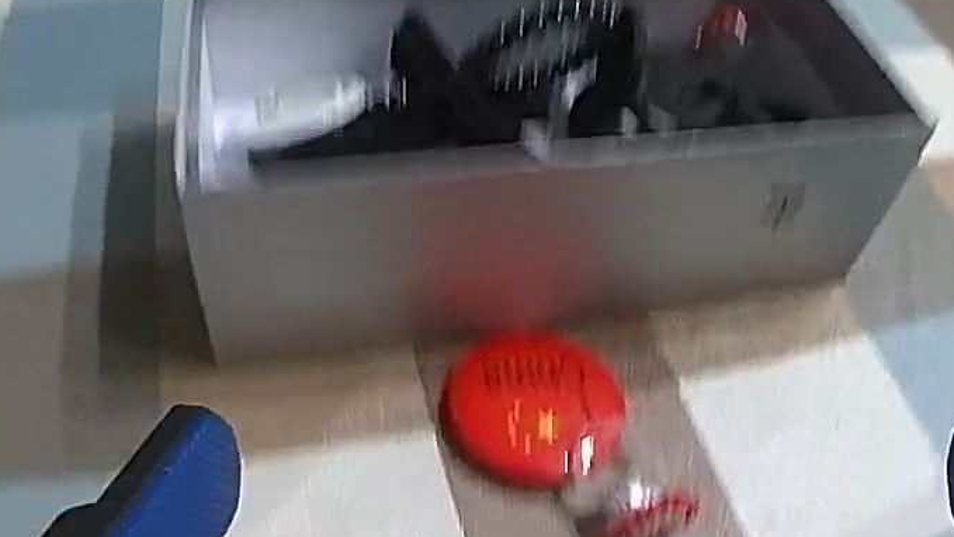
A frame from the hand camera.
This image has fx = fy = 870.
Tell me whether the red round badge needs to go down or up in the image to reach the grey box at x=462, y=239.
up
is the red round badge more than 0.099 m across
no
